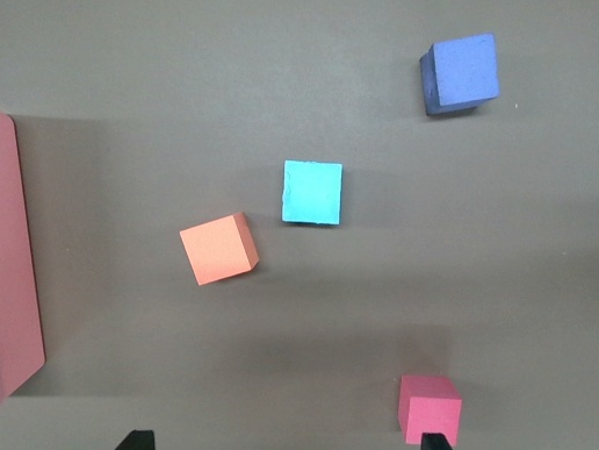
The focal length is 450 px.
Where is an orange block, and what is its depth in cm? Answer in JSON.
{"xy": [218, 249], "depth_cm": 46.6}
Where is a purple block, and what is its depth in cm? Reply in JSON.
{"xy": [461, 73], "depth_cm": 43.0}
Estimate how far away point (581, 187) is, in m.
0.510
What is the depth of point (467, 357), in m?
0.552
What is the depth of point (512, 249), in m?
0.525
